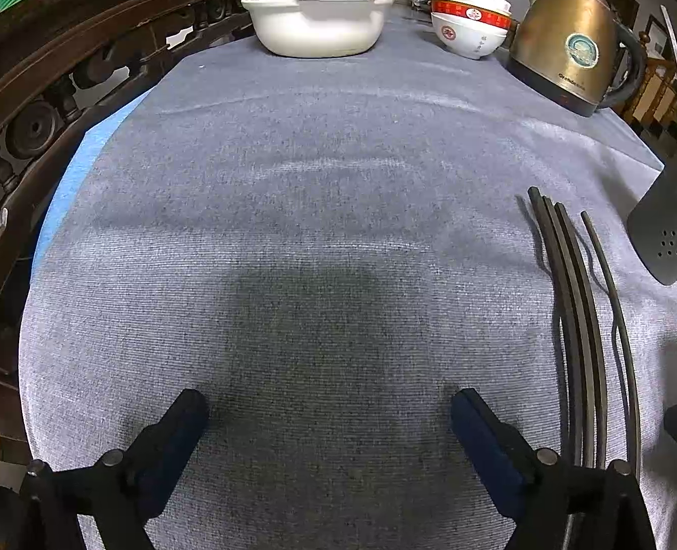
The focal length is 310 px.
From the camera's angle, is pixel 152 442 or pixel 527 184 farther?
pixel 527 184

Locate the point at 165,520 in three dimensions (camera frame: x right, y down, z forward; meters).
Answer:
(-0.068, 0.095, 0.078)

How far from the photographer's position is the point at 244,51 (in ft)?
1.048

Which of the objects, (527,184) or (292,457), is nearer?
(292,457)

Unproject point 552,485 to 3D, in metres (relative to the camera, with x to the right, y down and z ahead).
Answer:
(0.054, 0.049, 0.049)

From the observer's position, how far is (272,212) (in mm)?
158

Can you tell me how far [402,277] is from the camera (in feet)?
0.456

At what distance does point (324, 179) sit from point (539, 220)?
0.129m

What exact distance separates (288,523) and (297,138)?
0.701 feet

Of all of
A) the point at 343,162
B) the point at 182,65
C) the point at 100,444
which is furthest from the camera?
the point at 182,65

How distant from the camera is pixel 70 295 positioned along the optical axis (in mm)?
128

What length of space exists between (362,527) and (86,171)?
30.5cm

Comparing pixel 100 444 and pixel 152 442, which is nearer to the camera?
pixel 152 442

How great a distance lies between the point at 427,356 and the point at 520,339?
0.049 m

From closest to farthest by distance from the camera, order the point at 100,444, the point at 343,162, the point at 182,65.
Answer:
the point at 100,444 < the point at 343,162 < the point at 182,65

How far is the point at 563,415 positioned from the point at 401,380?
3.31 inches

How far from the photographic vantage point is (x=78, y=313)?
4.83 inches

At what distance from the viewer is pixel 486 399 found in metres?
0.110

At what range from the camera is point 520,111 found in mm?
256

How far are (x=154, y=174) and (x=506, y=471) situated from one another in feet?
0.790

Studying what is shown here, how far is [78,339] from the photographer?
0.115 m

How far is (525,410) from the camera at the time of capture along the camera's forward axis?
107mm

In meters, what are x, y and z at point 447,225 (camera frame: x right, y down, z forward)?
(0.058, -0.027, 0.157)
